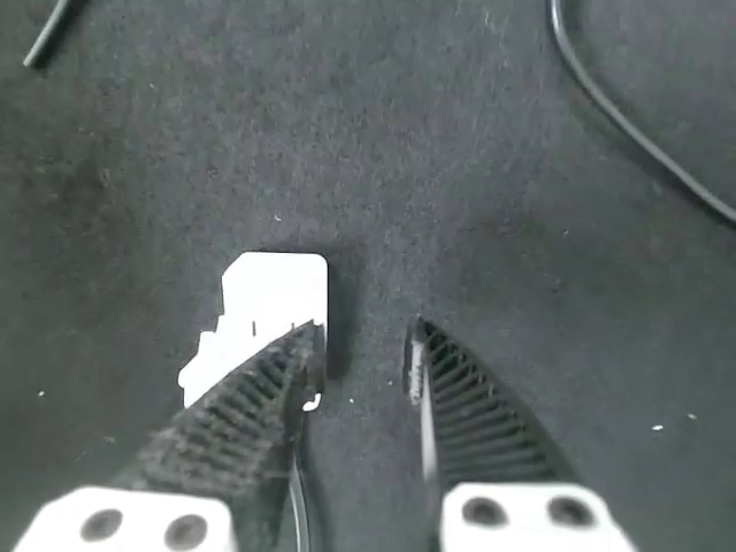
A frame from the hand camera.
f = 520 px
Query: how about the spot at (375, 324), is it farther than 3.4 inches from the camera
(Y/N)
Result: Y.
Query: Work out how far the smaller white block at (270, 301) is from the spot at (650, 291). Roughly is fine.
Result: 5 inches or so.
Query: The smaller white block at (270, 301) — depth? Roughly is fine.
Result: I'd say 6 inches.
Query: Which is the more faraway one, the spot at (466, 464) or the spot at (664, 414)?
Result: Farther: the spot at (664, 414)
